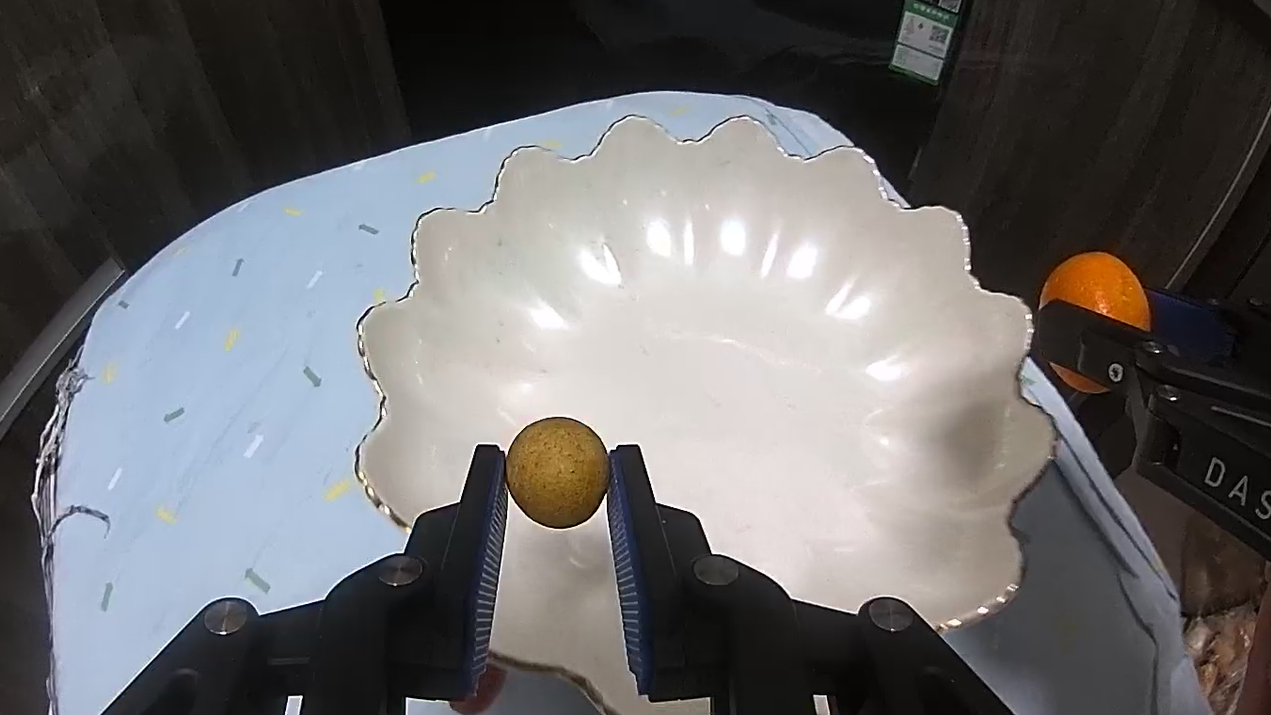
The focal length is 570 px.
Input: Seen from the camera, which is farther off, the small yellow-brown fruit at (554,463) or the white scalloped bowl? Answer in a sentence.
Output: For the small yellow-brown fruit at (554,463) versus the white scalloped bowl, the deeper object is the white scalloped bowl.
